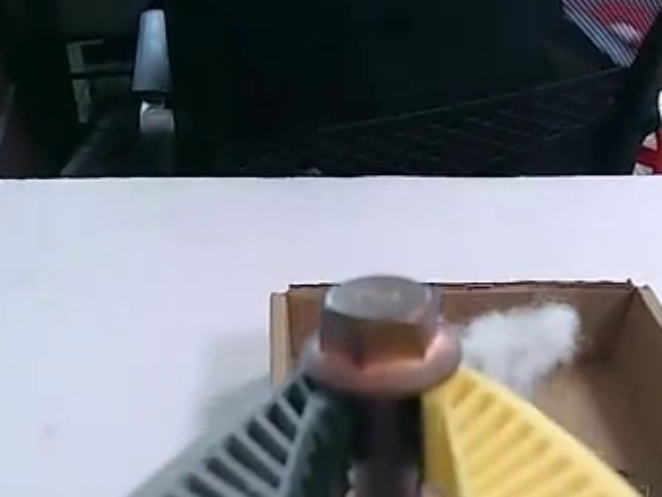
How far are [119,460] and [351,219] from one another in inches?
7.03

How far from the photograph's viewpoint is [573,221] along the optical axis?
1.519 feet

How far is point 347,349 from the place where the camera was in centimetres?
12.1

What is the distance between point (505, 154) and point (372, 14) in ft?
0.625

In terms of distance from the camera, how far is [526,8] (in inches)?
27.23

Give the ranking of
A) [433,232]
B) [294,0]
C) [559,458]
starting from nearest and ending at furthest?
[559,458]
[433,232]
[294,0]

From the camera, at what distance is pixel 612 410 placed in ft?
1.183

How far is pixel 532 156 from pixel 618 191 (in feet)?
1.038

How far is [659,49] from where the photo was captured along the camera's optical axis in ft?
2.429

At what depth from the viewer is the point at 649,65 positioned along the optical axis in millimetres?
752

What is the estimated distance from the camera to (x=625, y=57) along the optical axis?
2.453 feet

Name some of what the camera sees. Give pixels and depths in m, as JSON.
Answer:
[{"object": "white fluffy tuft", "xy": [520, 342], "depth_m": 0.380}]

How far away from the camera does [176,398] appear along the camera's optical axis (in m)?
0.368

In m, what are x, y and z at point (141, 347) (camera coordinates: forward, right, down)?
(0.392, -0.081, 0.043)

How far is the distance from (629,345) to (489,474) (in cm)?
28.7

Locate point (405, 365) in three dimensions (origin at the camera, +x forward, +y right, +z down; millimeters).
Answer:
(120, 10, 16)

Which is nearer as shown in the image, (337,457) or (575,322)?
(337,457)

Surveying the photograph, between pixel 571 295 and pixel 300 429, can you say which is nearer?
pixel 300 429
